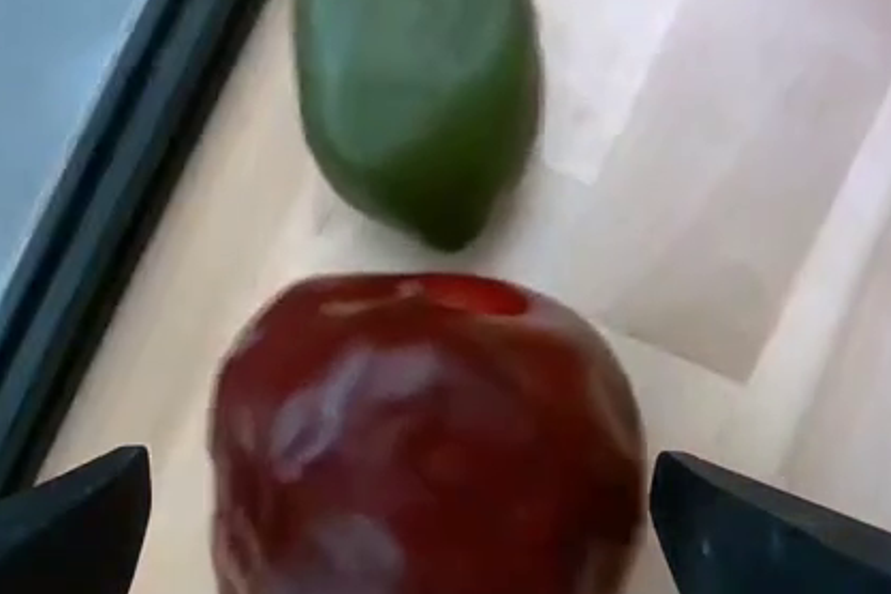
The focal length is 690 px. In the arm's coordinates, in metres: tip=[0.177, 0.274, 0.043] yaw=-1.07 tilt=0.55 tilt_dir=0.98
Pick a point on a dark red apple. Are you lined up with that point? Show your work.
Dark red apple: at (415, 488)
Where the gripper would land: (409, 476)
Offset right in the picture ≈ 0.005 m
Offset up in the picture ≈ -0.001 m
Picture right, in the arm's axes = (cos(yaw), sin(yaw)) = (cos(-1.07), sin(-1.07)) = (0.480, -0.877)
Picture up, in the arm's axes = (-sin(yaw), cos(yaw)) = (0.877, 0.480)
Move = offset right × picture right + offset up × picture up = 0.005 × (0.480, -0.877) + (-0.001) × (0.877, 0.480) = (0.002, -0.005) m
Target = tip + move = (0.177, 0.274) + (0.002, -0.005) = (0.179, 0.269) m
Distance to move = √(0.002² + (-0.005)²) = 0.005 m
Lined up (within 0.02 m)? 0.005 < 0.02, so yes
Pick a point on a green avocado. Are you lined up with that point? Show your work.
Green avocado: at (421, 82)
Where the gripper would land: (409, 476)
Offset right in the picture ≈ 0.002 m
Offset up in the picture ≈ 0.071 m
Picture right, in the arm's axes = (cos(yaw), sin(yaw)) = (cos(-1.07), sin(-1.07)) = (0.480, -0.877)
Picture up, in the arm's axes = (-sin(yaw), cos(yaw)) = (0.877, 0.480)
Move = offset right × picture right + offset up × picture up = 0.002 × (0.480, -0.877) + 0.071 × (0.877, 0.480) = (0.063, 0.032) m
Target = tip + move = (0.177, 0.274) + (0.063, 0.032) = (0.240, 0.306) m
Distance to move = √(0.063² + 0.032²) = 0.071 m
Lined up (within 0.02 m)? 0.071 ≥ 0.02, so no
